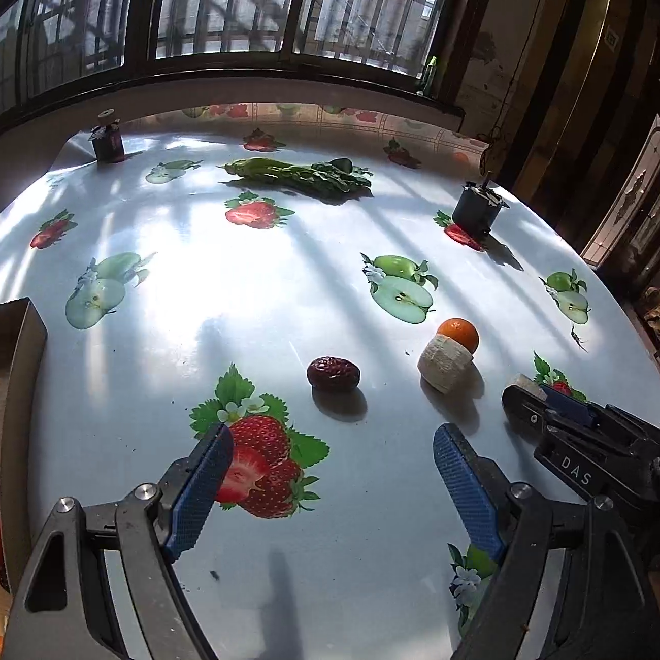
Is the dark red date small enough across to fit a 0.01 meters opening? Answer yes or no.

No.

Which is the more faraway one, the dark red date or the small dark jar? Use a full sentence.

Of the dark red date and the small dark jar, the more remote from the camera is the small dark jar.

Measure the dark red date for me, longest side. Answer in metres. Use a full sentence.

At its longest, the dark red date measures roughly 0.033 meters.

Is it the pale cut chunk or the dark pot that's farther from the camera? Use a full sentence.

Of the pale cut chunk and the dark pot, the more remote from the camera is the dark pot.

